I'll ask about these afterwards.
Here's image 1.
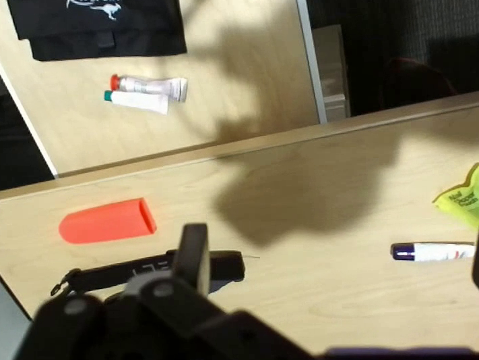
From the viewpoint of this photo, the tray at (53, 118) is 23.0 inches away.
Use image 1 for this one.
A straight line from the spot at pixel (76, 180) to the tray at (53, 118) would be 3.6 inches long.
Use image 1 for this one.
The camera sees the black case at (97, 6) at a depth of 19.5 inches.
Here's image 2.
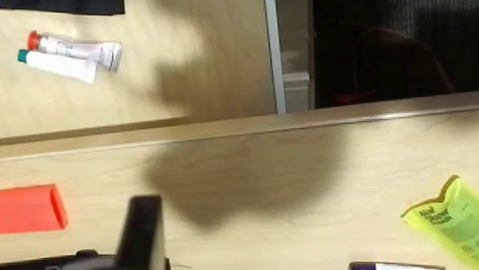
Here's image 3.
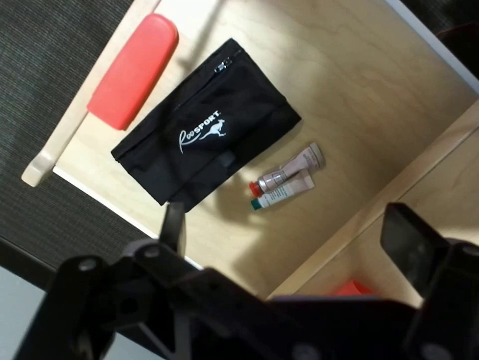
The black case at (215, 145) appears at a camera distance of 14.6 inches.
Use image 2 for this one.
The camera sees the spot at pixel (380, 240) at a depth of 22.6 inches.
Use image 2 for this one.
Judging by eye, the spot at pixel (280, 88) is 23.4 inches from the camera.
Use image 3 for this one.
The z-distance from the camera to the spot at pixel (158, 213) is 16.4 inches.
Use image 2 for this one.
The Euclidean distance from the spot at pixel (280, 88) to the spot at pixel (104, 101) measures 6.4 inches.
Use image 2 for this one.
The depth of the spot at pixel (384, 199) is 21.7 inches.
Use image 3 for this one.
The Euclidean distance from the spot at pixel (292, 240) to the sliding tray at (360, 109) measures 6.3 inches.
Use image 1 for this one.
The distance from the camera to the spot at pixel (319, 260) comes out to 21.6 inches.
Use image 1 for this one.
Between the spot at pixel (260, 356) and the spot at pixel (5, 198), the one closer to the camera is the spot at pixel (260, 356).
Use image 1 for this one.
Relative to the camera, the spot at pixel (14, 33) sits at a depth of 21.1 inches.
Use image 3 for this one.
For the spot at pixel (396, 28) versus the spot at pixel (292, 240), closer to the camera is the spot at pixel (396, 28).
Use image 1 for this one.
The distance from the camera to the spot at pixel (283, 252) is 21.6 inches.
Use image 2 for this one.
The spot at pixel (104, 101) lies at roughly 24.1 inches from the camera.
